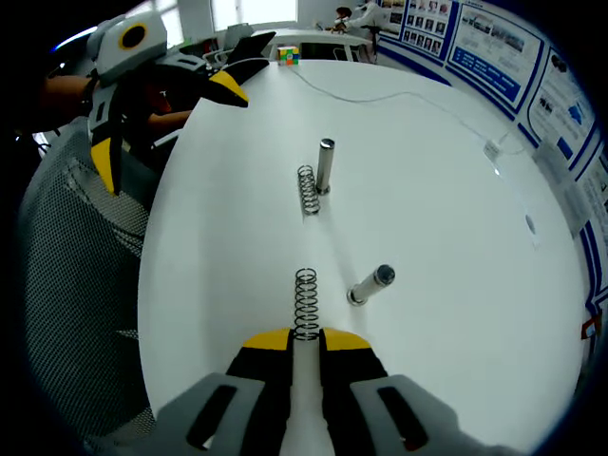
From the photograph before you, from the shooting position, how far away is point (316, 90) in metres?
0.316

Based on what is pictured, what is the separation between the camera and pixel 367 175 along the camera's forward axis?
0.206 meters

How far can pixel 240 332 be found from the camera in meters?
0.131

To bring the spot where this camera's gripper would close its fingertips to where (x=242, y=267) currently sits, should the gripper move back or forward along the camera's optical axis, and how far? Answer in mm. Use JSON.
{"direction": "forward", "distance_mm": 30}

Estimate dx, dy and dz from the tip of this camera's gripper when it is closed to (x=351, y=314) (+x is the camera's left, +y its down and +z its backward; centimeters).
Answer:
(-2.8, -0.2, -1.5)

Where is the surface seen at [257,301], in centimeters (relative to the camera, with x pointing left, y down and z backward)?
(3.8, 5.0, -14.3)

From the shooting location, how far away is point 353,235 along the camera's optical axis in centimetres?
17.1

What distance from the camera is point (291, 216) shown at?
0.179m

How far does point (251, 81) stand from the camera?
357mm

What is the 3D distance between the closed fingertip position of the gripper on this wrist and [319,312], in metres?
0.017

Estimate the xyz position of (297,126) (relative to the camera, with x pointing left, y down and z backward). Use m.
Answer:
(0.014, -0.149, -0.248)

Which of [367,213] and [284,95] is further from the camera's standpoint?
[284,95]

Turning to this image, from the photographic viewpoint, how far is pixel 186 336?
12.5 centimetres

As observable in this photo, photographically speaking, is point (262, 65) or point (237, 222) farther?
point (262, 65)

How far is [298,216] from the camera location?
0.179m

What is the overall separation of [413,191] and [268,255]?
0.168m

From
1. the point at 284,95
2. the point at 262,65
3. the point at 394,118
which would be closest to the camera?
the point at 394,118

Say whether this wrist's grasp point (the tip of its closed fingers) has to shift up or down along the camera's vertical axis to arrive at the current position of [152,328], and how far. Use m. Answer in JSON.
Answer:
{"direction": "down", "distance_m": 0.021}

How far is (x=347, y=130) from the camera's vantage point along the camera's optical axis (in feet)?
0.811

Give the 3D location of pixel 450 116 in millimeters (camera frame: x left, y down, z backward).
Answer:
(-347, -288, -330)

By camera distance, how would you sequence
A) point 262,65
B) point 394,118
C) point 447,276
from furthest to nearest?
point 262,65 → point 394,118 → point 447,276

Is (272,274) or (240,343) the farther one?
(272,274)

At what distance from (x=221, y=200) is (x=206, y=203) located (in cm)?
1.7

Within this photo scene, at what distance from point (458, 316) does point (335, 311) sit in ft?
0.392

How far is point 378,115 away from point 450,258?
0.830 feet

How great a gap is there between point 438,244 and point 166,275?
26.0 cm

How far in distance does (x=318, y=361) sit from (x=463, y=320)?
5.44 inches
